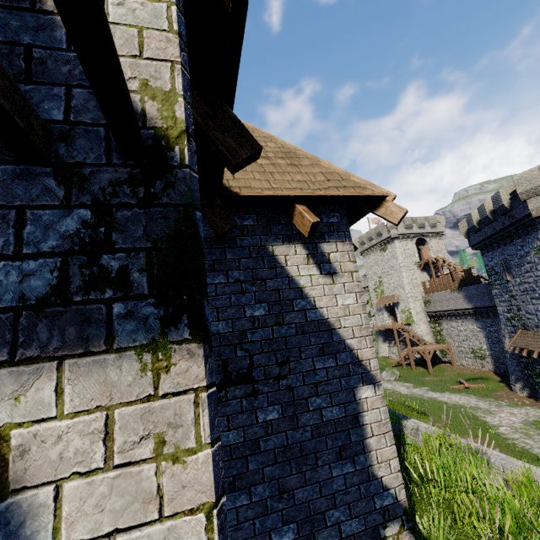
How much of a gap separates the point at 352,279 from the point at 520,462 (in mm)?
6841

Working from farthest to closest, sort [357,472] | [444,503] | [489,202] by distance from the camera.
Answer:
[489,202] → [444,503] → [357,472]

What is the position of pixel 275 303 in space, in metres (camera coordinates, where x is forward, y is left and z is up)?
(4.30, -0.09, -0.53)

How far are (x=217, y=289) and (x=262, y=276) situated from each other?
754 millimetres

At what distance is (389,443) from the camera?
4230mm

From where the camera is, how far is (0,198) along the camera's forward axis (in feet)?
3.24

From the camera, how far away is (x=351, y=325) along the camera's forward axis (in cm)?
453

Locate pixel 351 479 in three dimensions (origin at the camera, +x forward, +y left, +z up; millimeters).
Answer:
(3967, -1196, -3080)

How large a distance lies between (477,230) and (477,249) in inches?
94.0

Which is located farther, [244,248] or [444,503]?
[444,503]

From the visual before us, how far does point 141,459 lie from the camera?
91 cm

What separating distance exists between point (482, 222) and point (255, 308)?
29.7 meters

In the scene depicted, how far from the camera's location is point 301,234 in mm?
4695

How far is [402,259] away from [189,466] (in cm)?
4807

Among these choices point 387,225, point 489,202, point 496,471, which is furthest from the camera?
point 387,225

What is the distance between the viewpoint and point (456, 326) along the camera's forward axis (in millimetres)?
36312

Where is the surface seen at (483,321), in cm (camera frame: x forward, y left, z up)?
(3167, -2499, -599)

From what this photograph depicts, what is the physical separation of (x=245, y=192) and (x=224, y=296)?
5.20 ft

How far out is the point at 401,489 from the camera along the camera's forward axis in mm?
4117

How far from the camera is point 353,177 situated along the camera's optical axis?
4.97 m

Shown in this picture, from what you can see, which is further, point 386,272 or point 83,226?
point 386,272

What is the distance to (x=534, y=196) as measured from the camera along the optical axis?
61.1ft

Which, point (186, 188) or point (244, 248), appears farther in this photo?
point (244, 248)
